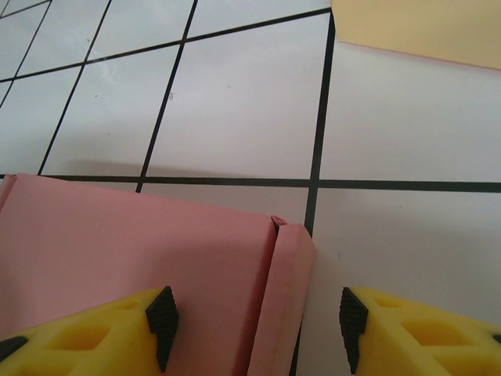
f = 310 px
Would the hand remain short of the pink paper box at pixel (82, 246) following a 1.6 centimetres forward move along its axis? Yes or no? Answer: Yes
Does the pink paper box appear on the left or right relative to the tool tip? Reply in plain English. Answer: That's left.
